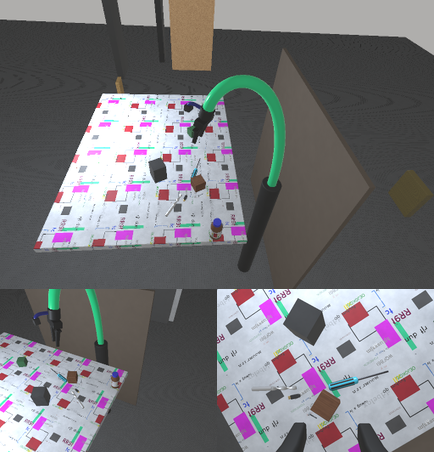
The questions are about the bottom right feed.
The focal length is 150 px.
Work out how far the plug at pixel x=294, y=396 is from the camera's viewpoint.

368 mm

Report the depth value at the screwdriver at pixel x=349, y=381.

348 mm

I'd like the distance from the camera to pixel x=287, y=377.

379 mm

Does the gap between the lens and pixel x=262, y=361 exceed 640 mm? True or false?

false

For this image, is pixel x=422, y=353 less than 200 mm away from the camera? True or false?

false

